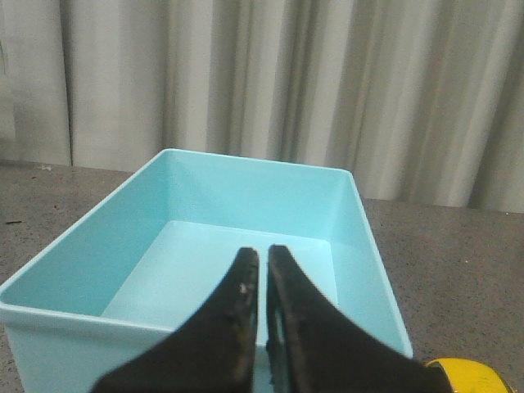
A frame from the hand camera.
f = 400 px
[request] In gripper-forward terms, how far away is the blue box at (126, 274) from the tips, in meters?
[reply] About 0.248 meters
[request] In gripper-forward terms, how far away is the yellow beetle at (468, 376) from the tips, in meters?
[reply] About 0.127 meters
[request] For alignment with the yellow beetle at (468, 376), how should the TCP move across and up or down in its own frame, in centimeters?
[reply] Right by 15.1 centimeters / down by 16.4 centimeters
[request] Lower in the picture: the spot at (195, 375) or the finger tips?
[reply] The spot at (195, 375)
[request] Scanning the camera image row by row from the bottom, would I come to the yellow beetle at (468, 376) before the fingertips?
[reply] Yes
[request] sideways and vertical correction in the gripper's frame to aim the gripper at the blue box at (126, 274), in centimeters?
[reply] Left by 13.1 centimeters / down by 15.7 centimeters
